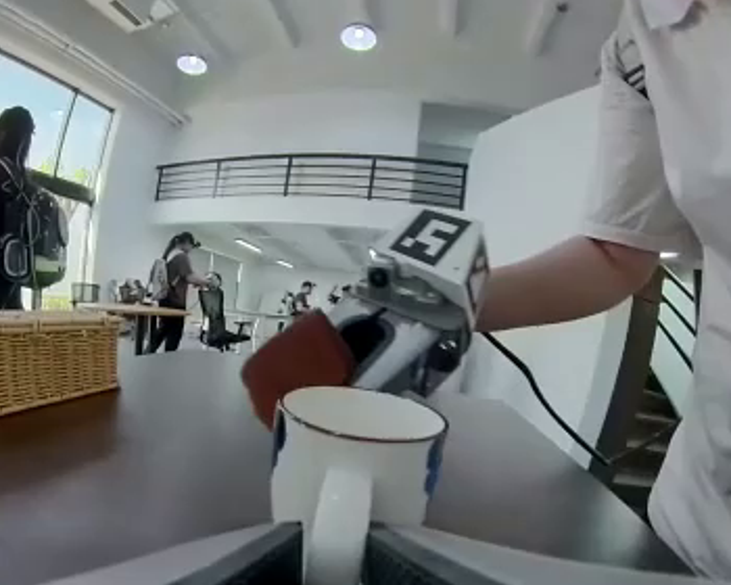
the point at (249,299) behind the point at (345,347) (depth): 644 cm.
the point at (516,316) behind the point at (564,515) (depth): 14 cm.
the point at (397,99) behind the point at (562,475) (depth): 519 cm.
